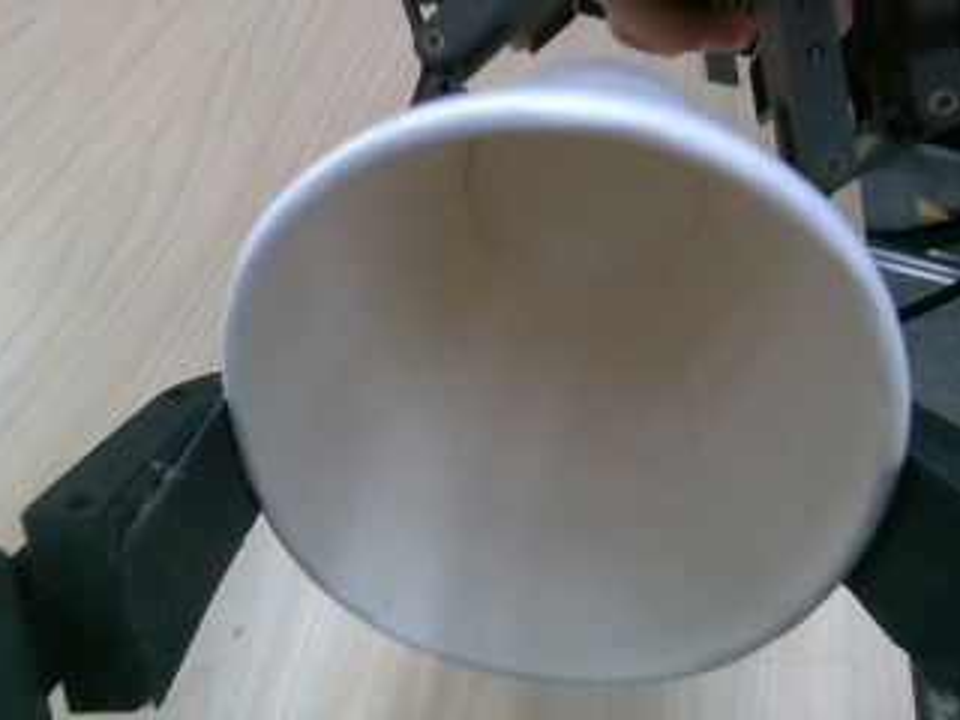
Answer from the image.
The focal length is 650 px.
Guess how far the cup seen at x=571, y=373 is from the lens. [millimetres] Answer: About 130 mm.
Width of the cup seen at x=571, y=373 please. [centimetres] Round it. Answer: About 8 cm.
